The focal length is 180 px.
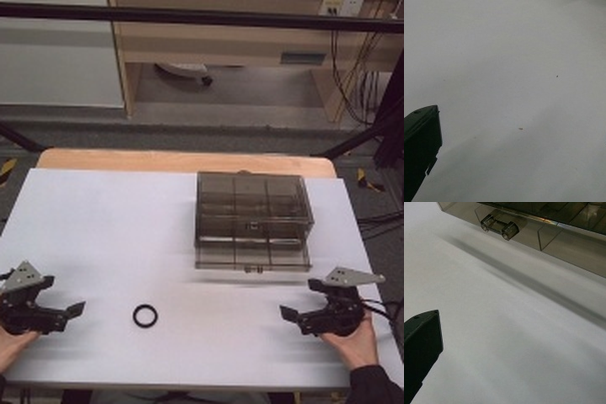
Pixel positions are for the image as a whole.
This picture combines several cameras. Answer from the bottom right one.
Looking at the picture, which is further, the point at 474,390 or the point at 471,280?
the point at 471,280

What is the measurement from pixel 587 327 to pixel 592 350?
1.7 cm

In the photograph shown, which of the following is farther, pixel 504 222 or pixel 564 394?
pixel 504 222

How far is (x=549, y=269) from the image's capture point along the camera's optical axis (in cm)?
16.8

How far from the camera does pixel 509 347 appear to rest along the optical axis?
0.132 metres

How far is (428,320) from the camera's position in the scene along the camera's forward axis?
0.255ft

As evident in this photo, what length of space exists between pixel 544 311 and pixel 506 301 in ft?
0.111

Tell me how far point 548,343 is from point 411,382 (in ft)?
0.289

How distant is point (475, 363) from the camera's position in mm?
131

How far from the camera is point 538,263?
0.579 ft

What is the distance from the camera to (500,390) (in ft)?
0.381

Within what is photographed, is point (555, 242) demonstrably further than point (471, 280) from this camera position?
No

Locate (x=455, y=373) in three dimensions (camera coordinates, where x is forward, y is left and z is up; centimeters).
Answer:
(13.0, 3.4, -4.9)

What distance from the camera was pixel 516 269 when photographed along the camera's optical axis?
177 mm

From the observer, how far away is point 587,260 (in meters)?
0.110

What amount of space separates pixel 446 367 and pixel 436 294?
0.255ft

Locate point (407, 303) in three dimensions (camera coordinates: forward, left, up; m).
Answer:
(0.185, 0.096, 0.000)

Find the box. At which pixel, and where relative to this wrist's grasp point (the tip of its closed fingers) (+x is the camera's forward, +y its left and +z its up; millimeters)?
[604, 240], offset (-20, -38, 39)
